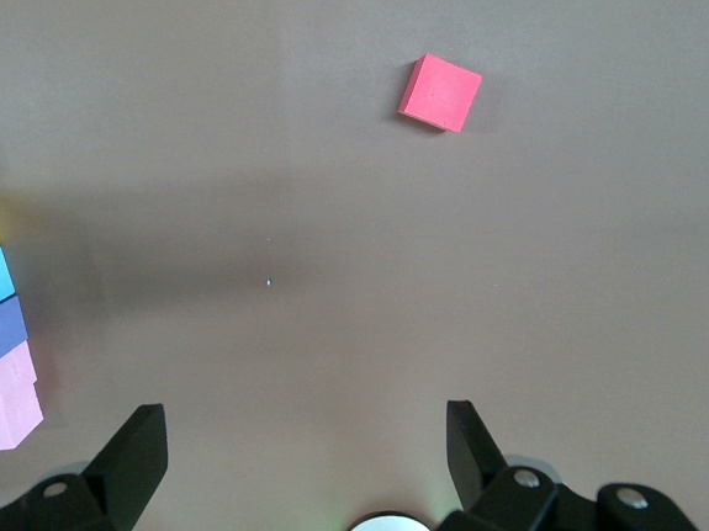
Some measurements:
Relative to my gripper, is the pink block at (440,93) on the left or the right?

right

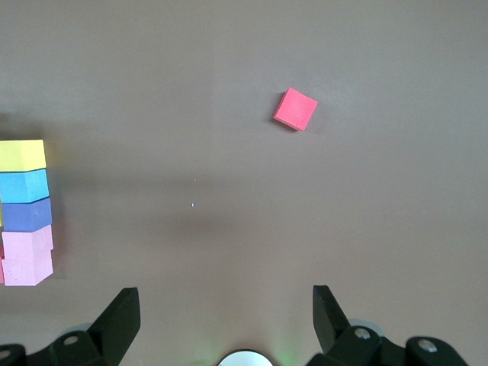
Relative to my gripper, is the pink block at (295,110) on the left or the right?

right

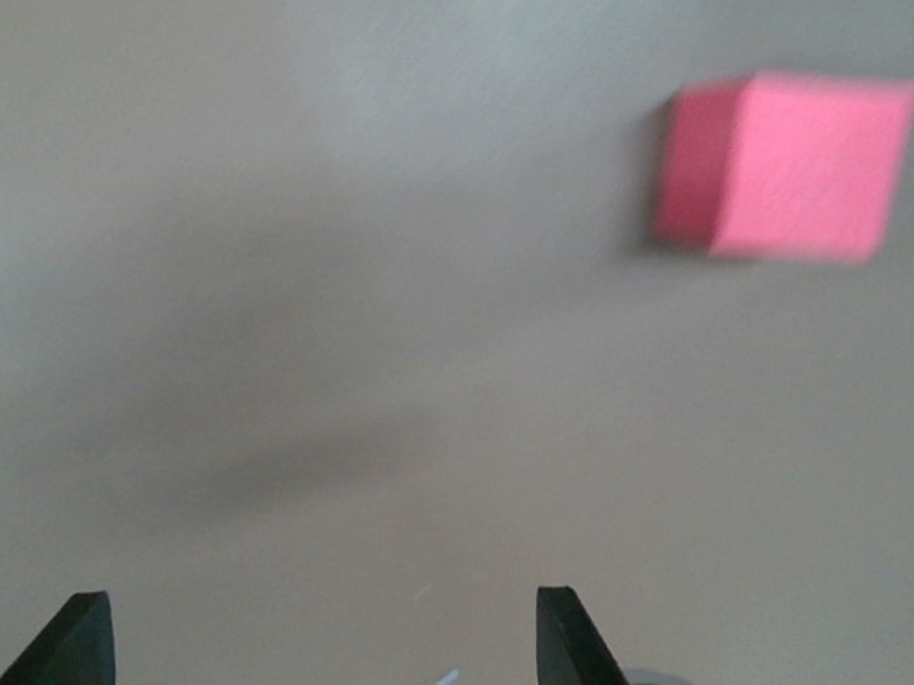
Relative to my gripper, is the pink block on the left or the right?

right

